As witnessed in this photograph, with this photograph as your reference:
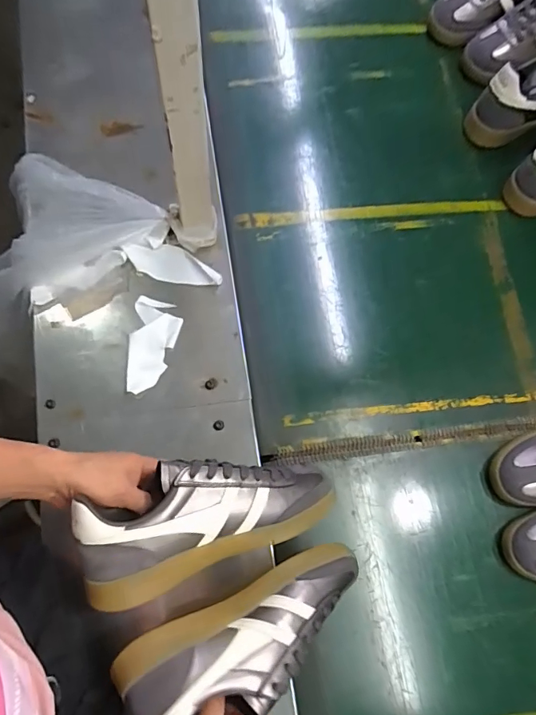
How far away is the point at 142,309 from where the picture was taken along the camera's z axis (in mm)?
637

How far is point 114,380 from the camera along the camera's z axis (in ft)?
1.925

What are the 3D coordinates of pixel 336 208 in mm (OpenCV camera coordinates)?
(102, -212, 772)

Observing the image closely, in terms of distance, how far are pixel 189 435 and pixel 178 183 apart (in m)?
0.300

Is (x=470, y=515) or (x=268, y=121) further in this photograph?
(x=268, y=121)

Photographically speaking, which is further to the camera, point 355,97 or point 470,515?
point 355,97

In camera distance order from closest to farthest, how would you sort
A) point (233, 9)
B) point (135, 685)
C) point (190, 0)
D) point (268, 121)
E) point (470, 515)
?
point (135, 685) < point (190, 0) < point (470, 515) < point (268, 121) < point (233, 9)

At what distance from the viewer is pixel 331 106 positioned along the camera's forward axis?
85.7 centimetres

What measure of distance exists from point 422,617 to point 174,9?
2.154 ft

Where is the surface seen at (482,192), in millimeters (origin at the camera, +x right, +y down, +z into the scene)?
(344, -250, 832)

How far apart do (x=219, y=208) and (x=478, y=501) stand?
0.539 metres

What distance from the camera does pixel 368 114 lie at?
0.860m

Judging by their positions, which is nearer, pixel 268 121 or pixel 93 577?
pixel 93 577

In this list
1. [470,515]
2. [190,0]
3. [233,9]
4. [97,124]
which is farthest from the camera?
[233,9]

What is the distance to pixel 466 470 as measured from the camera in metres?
0.602

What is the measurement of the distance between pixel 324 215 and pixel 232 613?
1.952ft

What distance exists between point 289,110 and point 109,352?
50.5 cm

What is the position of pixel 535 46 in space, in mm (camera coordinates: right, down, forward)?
(424, -473, 873)

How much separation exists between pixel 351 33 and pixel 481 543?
0.884 m

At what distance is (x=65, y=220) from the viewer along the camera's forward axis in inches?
26.54

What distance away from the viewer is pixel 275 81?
0.873 metres

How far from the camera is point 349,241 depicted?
74.9 cm

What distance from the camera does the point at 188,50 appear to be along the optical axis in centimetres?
46.2
